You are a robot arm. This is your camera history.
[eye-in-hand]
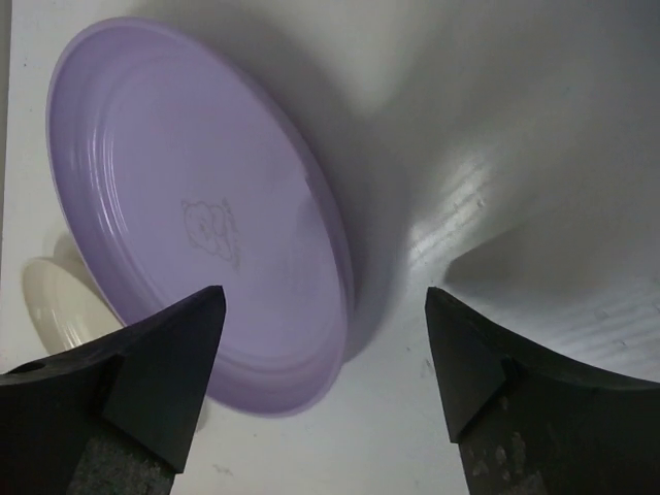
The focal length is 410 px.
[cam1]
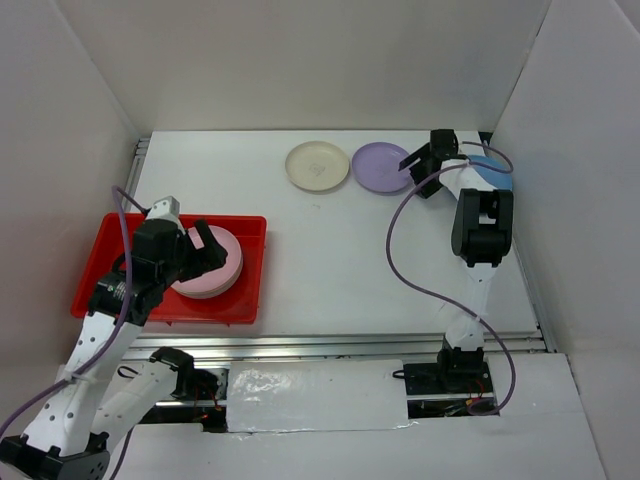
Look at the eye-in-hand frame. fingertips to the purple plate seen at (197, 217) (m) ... 0.11
